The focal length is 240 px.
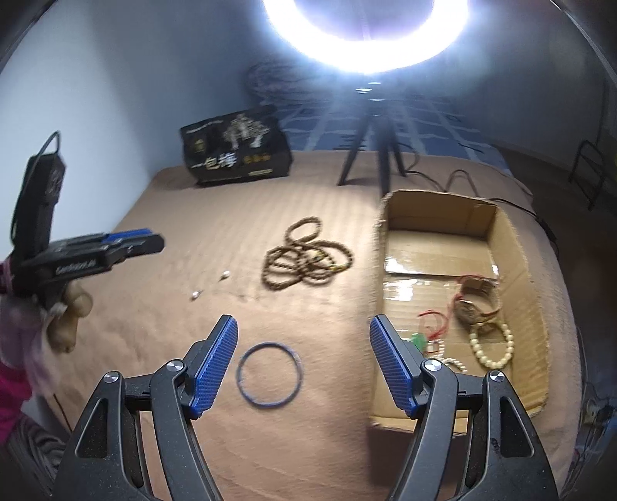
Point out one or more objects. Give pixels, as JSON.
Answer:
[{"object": "thin blue ring bangle", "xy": [269, 375]}]

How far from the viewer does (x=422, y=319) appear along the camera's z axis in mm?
222

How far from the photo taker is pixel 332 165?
0.46 m

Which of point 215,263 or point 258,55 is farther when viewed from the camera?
point 258,55

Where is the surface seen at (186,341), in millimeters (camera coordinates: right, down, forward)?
(-148, 107, 258)

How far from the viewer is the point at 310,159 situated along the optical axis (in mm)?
495

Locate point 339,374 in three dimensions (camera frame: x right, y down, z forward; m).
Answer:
(0.034, 0.115, 0.207)

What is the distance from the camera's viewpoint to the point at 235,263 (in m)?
0.33

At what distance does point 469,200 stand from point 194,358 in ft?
1.07

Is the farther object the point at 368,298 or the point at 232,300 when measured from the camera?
the point at 232,300

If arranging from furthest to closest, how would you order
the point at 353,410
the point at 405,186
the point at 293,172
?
1. the point at 293,172
2. the point at 405,186
3. the point at 353,410

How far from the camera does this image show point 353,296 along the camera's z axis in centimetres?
26.2

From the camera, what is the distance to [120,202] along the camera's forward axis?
1.663 feet

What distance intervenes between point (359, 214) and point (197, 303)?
0.27 m

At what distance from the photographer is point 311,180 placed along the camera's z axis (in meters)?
0.44

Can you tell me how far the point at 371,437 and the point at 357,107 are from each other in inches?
38.87

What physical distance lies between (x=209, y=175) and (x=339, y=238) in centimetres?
33.9

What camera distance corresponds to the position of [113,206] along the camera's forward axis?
1.595ft
